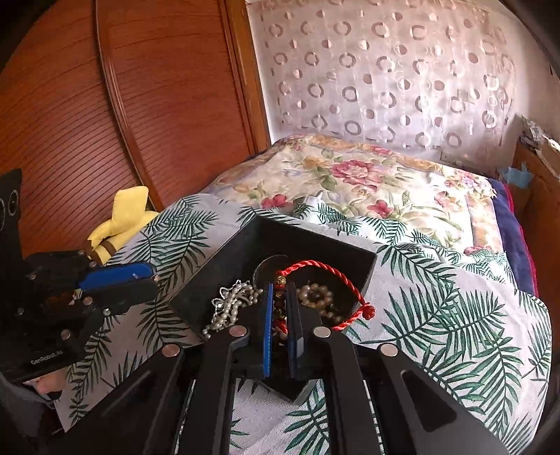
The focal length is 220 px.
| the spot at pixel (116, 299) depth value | 9.9 centimetres. |
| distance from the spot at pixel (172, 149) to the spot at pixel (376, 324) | 98.9 centimetres. |
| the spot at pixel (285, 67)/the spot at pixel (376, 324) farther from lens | The spot at pixel (285, 67). |
